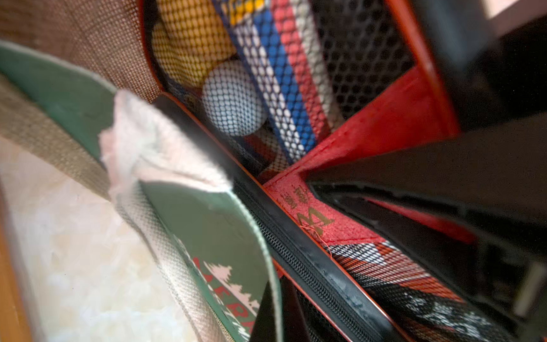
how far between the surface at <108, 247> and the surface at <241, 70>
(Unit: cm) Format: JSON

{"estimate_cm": 29.6}

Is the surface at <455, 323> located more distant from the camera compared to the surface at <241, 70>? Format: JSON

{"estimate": true}

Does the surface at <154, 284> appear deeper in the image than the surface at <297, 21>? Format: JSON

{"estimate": true}

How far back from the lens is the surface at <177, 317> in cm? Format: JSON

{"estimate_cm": 26.2}

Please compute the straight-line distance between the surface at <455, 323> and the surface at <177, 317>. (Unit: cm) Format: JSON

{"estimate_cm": 27.3}

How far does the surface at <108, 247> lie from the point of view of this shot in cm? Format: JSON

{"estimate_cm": 26.6}

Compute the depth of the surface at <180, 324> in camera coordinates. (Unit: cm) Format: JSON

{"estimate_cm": 26.1}

